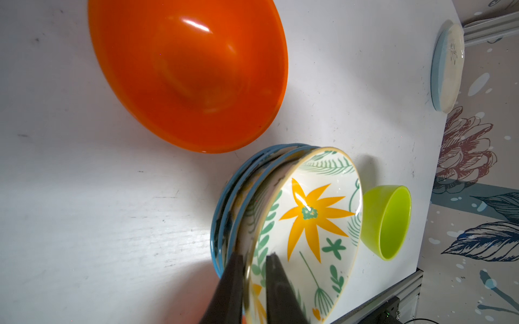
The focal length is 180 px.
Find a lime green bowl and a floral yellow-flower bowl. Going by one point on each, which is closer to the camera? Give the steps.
Lime green bowl: at (379, 215), depth ≈ 25.6 cm
Floral yellow-flower bowl: at (307, 223), depth ≈ 17.2 cm
Compare the depths: 17.2 < 25.6
Answer: floral yellow-flower bowl
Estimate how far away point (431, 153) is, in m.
0.517
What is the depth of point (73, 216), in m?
0.122
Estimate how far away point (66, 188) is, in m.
0.119
